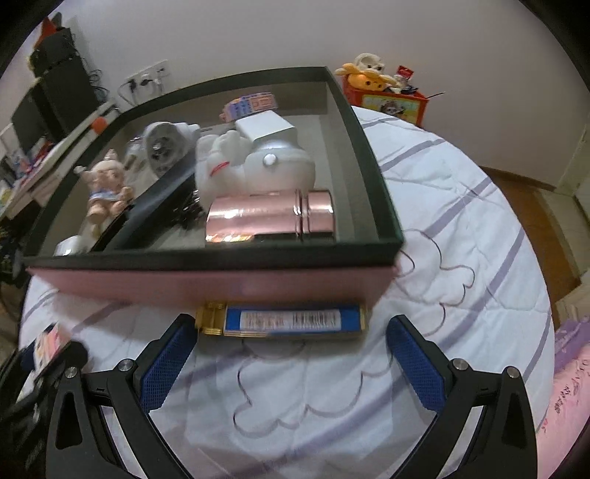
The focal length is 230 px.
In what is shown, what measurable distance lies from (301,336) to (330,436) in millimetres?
53

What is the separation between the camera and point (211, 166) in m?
0.113

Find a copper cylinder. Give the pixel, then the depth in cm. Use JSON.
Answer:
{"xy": [269, 217], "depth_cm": 8.7}

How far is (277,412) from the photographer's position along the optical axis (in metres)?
0.088

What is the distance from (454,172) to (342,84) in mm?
977

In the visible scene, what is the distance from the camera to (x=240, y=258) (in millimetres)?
72

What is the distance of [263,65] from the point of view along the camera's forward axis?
0.744m

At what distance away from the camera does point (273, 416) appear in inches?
3.44

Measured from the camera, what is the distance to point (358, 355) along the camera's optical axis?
10.0cm

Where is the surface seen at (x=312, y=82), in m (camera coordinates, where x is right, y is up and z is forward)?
(0.024, 0.187, 0.198)

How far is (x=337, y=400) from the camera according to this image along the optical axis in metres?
0.089

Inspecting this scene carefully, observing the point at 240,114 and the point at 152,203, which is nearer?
the point at 152,203

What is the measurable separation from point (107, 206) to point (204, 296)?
140mm

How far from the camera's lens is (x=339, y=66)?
0.748m

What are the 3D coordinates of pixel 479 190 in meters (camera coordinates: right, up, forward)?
(0.171, 0.057, 0.148)

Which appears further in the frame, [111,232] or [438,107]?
[438,107]

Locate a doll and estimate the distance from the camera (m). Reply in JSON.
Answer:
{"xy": [107, 184], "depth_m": 0.147}

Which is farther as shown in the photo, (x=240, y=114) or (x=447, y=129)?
(x=447, y=129)

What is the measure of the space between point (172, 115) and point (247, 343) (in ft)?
0.921
